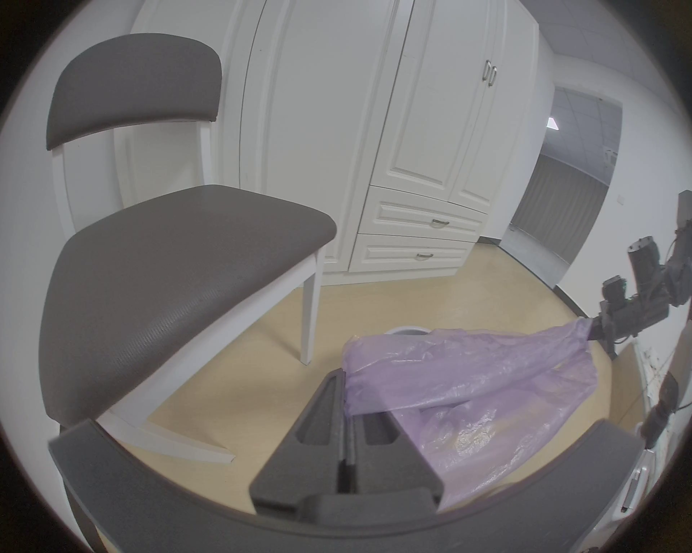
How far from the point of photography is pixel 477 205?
78.8 cm

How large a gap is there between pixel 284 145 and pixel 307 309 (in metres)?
0.433

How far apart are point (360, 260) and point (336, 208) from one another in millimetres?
258

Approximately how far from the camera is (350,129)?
449 millimetres

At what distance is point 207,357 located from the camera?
0.488 feet

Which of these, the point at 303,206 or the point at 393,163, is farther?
the point at 393,163

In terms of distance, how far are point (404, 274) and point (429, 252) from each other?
16.6 cm

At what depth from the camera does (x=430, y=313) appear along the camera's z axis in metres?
0.806

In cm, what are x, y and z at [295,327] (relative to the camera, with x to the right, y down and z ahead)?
(-17.2, 17.2, 61.8)

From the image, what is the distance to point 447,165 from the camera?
608 mm

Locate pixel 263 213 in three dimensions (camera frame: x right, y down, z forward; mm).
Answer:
(-117, -91, 247)

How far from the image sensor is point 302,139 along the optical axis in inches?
16.90

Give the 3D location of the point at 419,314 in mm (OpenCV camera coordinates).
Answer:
(327, 164, 783)

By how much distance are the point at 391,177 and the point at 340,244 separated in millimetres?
301

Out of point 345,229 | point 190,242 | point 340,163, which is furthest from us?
point 345,229

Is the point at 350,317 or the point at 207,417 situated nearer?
the point at 207,417

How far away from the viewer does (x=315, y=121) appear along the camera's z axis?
40.8 centimetres

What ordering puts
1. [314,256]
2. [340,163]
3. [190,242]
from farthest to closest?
[340,163]
[314,256]
[190,242]

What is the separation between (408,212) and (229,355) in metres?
0.799

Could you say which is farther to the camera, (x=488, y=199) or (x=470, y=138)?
(x=488, y=199)

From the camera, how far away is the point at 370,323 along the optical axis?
0.698 meters

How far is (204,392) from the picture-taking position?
0.375m

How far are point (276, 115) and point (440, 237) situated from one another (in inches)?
32.56
